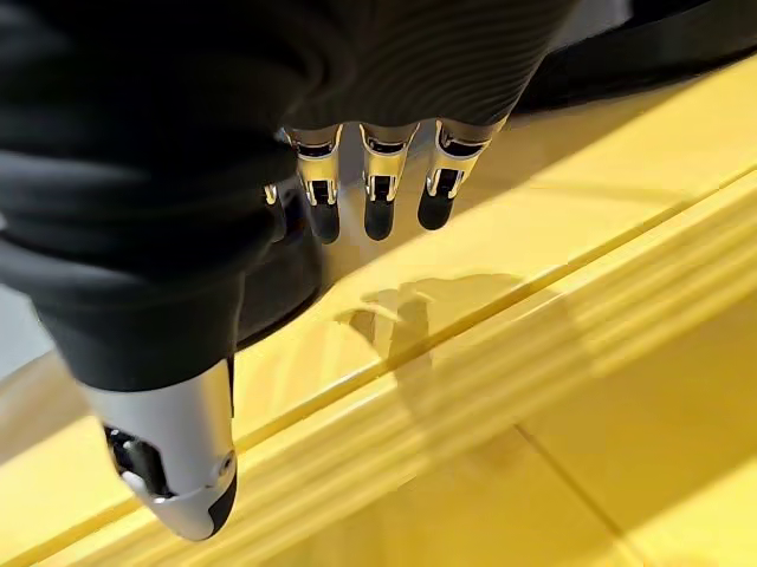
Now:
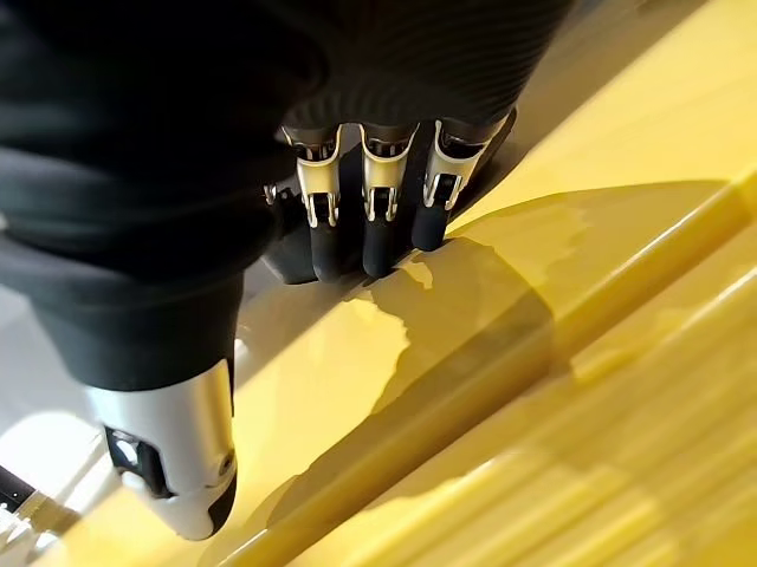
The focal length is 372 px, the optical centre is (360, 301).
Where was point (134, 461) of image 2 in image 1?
on the gripper
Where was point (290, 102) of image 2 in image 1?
on the gripper
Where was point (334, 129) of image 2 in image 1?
on the gripper
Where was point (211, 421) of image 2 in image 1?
on the gripper
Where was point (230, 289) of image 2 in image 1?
on the gripper
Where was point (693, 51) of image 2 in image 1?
[386, 269]
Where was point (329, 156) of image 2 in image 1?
on the gripper
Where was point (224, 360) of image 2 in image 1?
on the gripper
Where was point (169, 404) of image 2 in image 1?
on the gripper
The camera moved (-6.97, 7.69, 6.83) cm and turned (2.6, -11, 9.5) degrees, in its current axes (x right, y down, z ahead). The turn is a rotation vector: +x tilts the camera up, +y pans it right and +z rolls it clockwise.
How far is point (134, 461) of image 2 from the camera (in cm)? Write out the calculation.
Same point in image 1: it moves with the camera, so can't triangulate
Depth: about 7.9 cm
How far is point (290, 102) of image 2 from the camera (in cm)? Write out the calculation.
Same point in image 1: it moves with the camera, so can't triangulate
Depth: about 5.4 cm
